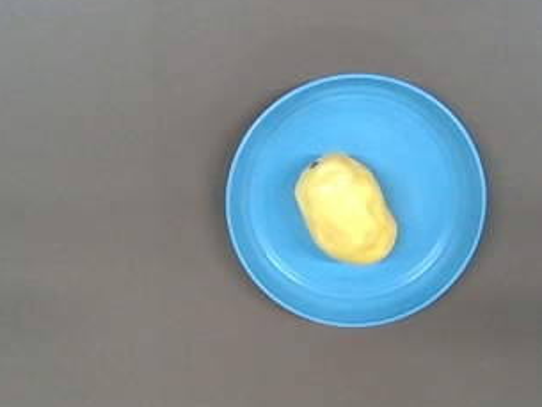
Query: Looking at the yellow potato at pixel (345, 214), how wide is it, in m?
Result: Approximately 0.060m
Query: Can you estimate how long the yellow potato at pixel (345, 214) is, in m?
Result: Approximately 0.087m
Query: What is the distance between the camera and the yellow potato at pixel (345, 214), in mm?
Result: Approximately 503mm
